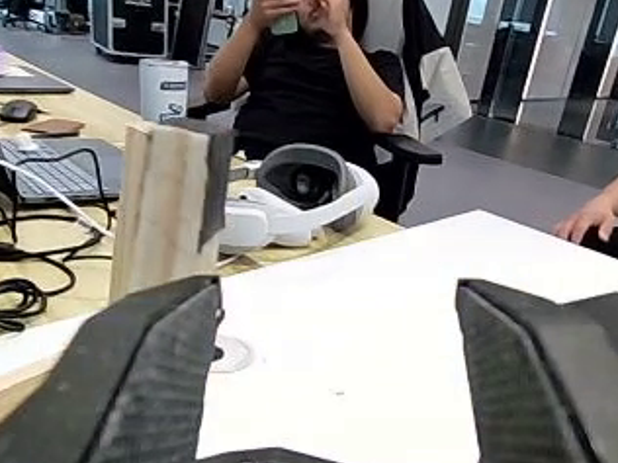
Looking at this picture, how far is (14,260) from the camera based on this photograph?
26.42 inches

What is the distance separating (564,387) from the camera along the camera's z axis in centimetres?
6.2

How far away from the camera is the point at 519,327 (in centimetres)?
7.3

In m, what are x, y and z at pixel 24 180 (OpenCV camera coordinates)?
(-0.402, -0.070, 0.878)

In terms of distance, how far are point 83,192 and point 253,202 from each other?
26.1 cm

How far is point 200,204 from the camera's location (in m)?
0.27

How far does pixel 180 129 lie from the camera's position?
269mm

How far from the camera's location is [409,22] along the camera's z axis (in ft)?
4.81

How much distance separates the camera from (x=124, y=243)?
0.28m

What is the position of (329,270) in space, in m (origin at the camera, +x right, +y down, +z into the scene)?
(0.025, 0.048, 0.726)

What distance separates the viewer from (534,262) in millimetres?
847

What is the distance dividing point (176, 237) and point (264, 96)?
4.088 feet

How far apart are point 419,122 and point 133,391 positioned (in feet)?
4.96

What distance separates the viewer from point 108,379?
0.212 feet

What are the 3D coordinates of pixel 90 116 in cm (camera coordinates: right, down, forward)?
(-49.5, -26.0, 141.4)

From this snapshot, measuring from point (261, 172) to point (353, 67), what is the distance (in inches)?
20.55

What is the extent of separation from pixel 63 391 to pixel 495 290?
0.196 ft

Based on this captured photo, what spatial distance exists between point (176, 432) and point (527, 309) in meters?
0.05
